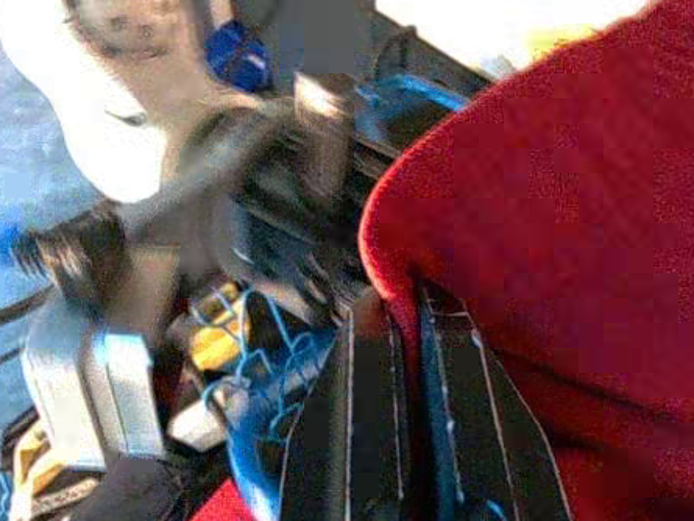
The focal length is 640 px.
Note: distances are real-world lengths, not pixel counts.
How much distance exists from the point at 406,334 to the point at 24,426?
1014mm

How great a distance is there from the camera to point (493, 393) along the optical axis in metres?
0.08

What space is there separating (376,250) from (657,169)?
0.07 meters

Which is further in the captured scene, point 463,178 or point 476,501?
point 463,178

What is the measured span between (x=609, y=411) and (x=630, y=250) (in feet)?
0.10

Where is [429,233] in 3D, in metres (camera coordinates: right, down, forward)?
(0.014, -0.005, 0.104)

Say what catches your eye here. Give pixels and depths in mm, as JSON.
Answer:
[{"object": "red cloth", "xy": [635, 241], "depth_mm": 118}]

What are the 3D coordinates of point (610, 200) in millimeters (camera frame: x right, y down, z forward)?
(51, -12, 120)

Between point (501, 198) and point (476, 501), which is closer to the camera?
point (476, 501)

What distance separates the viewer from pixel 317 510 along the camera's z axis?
0.07 metres

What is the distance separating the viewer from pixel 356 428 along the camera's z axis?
73mm

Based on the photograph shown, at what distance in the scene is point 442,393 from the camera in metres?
0.08

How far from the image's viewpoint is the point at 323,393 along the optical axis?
0.258ft

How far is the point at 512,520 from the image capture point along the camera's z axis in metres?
0.07

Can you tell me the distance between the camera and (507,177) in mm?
116

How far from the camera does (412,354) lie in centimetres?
8.9

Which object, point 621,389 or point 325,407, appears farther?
point 621,389
